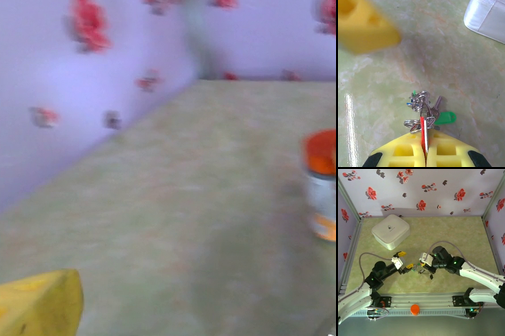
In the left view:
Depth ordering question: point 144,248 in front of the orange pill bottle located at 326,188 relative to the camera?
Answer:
No
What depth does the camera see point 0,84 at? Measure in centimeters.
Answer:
It's roughly 59.7 cm from the lens.
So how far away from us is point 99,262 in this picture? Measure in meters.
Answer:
I'd say 0.430 m.
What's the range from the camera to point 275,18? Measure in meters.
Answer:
That's 0.740 m.
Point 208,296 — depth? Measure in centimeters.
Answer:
Estimated at 34.2 cm.
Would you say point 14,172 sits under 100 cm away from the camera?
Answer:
Yes
